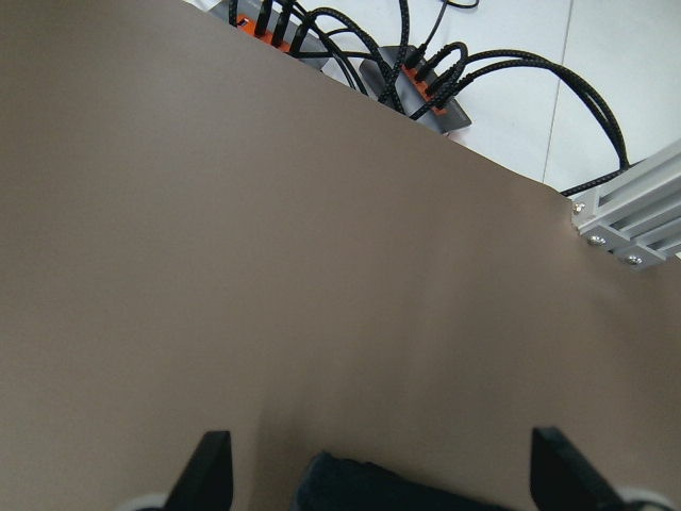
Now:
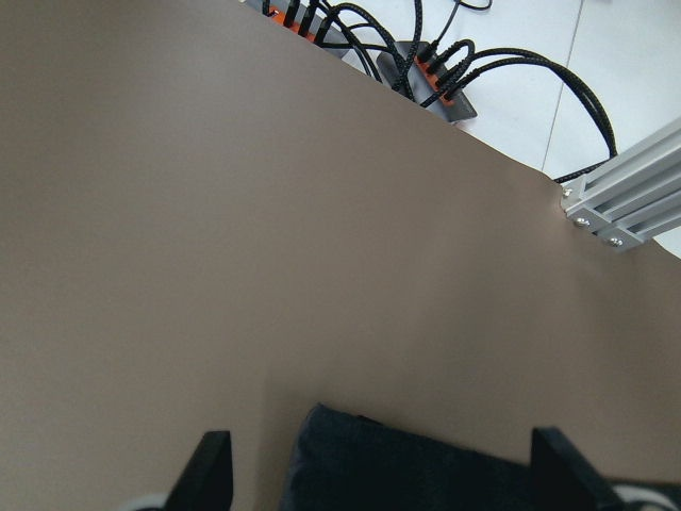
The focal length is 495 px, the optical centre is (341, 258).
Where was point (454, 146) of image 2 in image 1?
[452, 162]
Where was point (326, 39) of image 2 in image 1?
[302, 49]
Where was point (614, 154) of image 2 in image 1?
[625, 162]
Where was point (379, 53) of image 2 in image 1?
[362, 61]
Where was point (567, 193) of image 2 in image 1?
[578, 208]
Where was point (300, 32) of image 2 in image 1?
[273, 42]
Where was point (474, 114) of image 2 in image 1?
[468, 122]
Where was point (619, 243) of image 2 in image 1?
[638, 261]
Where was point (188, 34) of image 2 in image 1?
[144, 51]
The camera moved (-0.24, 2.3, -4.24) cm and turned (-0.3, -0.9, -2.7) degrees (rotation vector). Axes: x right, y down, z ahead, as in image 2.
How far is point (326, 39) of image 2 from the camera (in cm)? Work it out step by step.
Match in image 1: (302, 49)
Lens distortion: small
Corrected for the turn = (302, 49) rotated by (0.3, 0.9, 2.7) degrees = (320, 45)
Disparity in x = 320 - 326 = -6 px, too small to triangulate
Estimated depth: about 43.5 cm
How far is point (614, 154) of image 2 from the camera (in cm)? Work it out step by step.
Match in image 1: (625, 162)
Lens distortion: small
Corrected for the turn = (625, 162) rotated by (0.3, 0.9, 2.7) degrees = (640, 172)
Disparity in x = 640 - 614 = 26 px
Pixels from centre = 640 - 341 = 299 px
Depth = (focal length * move right - pixels from centre * move ahead) / disparity = (495 * (-0.24) - 299 * (-4.24)) / 26 = (-118.8 - (-1267.76)) / 26 = 1148.96 / 26 = 44.2 cm
